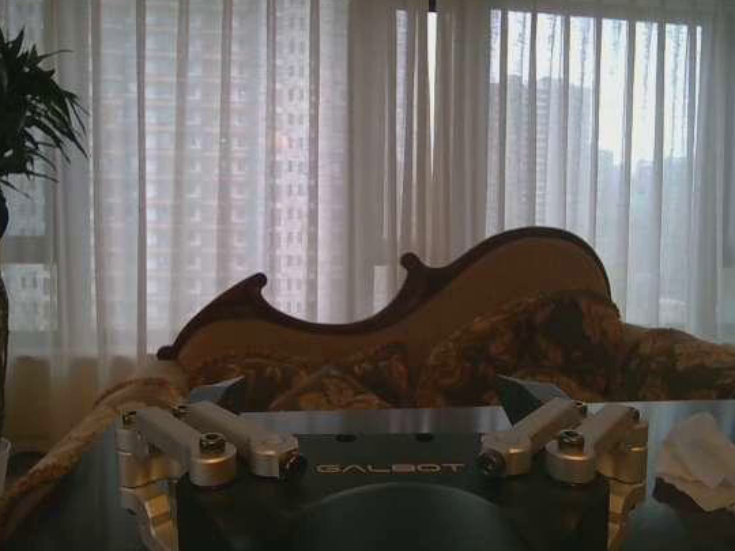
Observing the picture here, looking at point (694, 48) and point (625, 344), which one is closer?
point (625, 344)

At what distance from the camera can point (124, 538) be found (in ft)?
1.283

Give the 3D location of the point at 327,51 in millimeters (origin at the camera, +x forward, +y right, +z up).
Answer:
(2435, -186, 1034)

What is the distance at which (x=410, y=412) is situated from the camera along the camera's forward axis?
0.700 metres

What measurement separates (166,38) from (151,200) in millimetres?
719

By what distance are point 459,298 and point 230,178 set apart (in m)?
1.163

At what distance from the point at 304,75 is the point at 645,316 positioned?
6.854ft

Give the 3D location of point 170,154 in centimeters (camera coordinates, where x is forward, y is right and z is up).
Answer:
(233.6, -87.6, 53.9)

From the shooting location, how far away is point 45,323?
2.317 m

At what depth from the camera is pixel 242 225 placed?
2.416 meters

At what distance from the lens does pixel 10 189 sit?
7.347ft

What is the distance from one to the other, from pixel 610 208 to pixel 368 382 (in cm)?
176.7

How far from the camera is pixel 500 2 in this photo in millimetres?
2610

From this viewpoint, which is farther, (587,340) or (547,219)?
(547,219)

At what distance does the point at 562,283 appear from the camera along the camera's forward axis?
79.07 inches

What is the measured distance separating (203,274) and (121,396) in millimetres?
1039

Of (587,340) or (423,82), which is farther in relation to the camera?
(423,82)

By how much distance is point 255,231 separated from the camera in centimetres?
242.9

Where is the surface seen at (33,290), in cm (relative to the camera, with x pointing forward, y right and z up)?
(230.6, -148.3, -6.7)

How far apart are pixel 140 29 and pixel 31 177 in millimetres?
804

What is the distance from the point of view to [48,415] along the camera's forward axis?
2338mm
